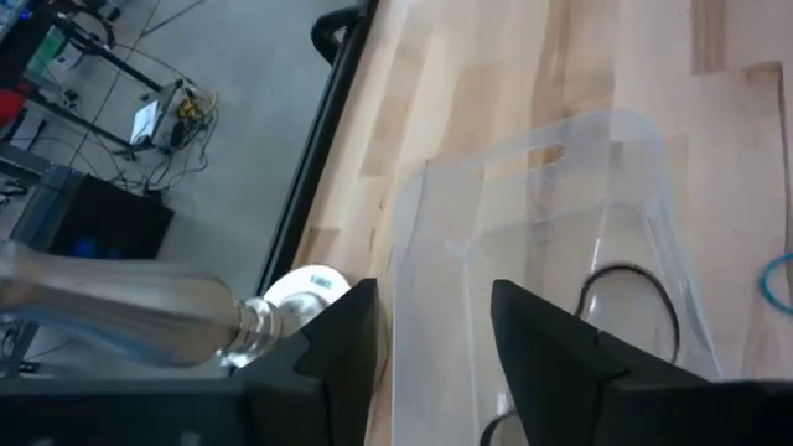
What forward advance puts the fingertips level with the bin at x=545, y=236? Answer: About 16 cm.
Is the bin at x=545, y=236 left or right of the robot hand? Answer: Right.
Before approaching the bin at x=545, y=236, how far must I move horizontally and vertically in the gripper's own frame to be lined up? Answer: Right: 9 cm; down: 4 cm.
